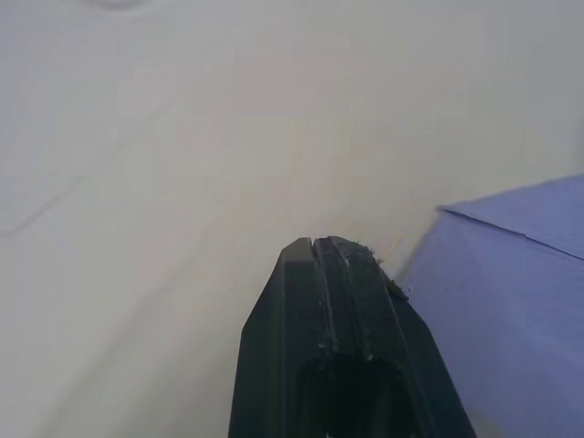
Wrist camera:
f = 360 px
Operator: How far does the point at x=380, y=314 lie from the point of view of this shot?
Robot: 62 millimeters from the camera.
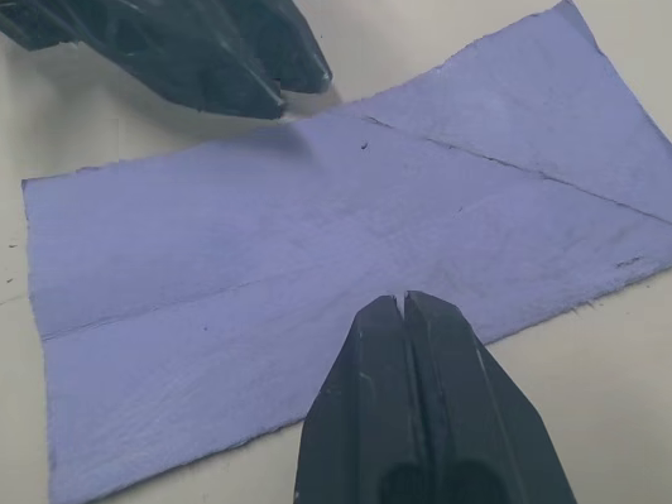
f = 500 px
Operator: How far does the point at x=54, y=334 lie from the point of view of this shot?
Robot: 105 millimeters from the camera.
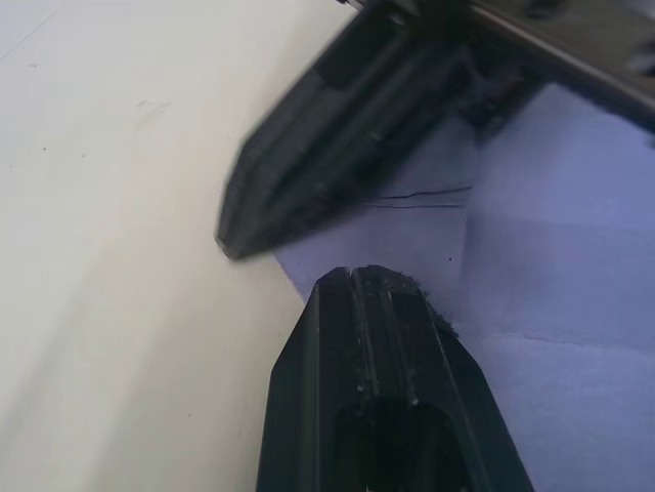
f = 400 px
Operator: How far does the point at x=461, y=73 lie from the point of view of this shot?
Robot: 88 millimeters from the camera.
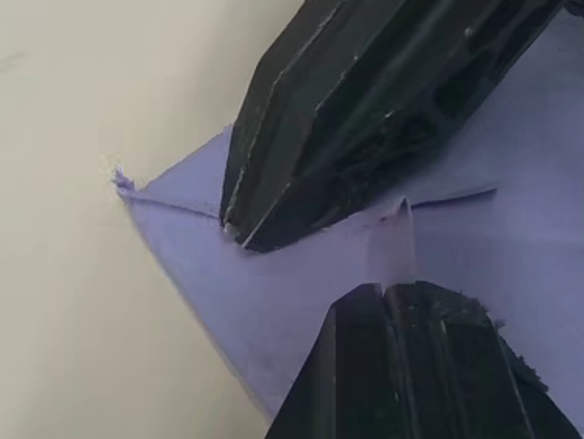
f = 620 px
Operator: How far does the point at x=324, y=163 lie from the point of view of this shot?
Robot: 96 millimeters from the camera.
